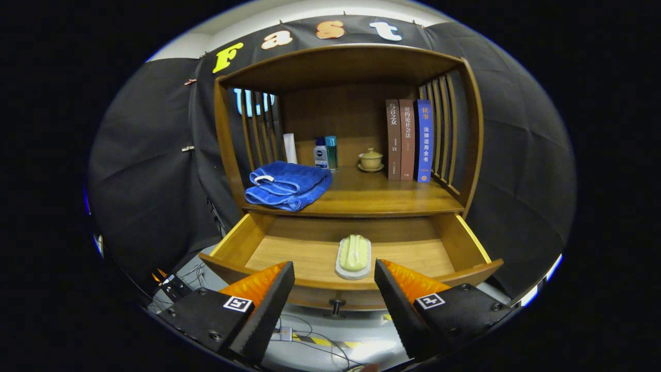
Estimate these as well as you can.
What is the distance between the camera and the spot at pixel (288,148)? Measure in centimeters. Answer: 56.6 centimeters
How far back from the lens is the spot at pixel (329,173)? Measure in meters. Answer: 0.465 meters
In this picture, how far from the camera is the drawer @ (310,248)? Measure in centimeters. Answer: 38.1 centimeters
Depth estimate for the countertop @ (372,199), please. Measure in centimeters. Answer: 38.0 centimeters
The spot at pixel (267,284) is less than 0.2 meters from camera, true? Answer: yep
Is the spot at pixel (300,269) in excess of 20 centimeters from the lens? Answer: yep
